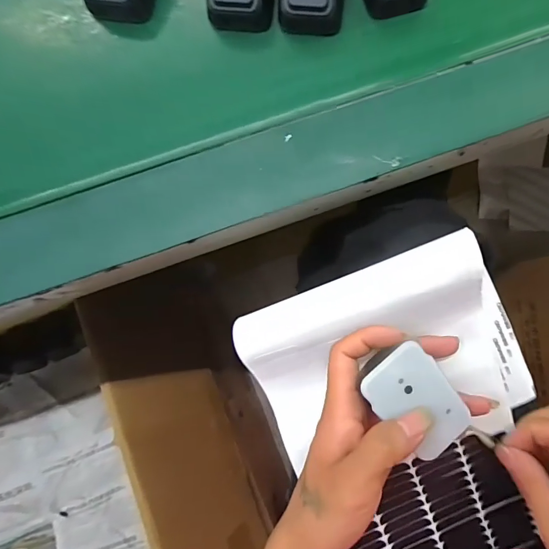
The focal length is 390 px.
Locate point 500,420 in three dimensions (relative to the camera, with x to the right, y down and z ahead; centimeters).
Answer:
(17.3, 11.1, 26.7)

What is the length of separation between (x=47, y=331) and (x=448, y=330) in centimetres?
60.8

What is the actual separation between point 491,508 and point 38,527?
626 millimetres

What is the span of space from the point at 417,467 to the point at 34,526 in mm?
591

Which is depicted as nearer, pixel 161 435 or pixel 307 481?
pixel 307 481

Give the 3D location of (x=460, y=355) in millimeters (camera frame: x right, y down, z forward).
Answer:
(138, 60, 265)

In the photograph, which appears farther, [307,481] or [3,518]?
[3,518]

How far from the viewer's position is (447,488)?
28.3 cm

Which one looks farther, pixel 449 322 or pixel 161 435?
pixel 161 435

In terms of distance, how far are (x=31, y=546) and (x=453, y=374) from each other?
667 millimetres

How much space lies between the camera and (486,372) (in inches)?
10.44

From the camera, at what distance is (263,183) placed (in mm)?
272

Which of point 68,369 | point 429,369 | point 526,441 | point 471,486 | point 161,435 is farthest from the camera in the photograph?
point 68,369

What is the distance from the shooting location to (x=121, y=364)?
59.3cm

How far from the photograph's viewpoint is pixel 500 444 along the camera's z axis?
0.830ft

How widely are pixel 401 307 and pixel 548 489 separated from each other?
0.157 m

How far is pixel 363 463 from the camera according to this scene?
204 millimetres

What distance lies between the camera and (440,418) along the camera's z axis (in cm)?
22.1

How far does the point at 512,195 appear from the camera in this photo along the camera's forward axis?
35.25 inches

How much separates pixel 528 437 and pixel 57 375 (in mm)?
640

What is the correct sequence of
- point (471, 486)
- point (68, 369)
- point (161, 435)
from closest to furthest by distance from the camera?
point (471, 486) → point (161, 435) → point (68, 369)

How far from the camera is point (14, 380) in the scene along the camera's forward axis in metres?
0.668

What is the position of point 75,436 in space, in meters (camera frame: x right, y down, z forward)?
(-0.275, 0.236, 0.629)
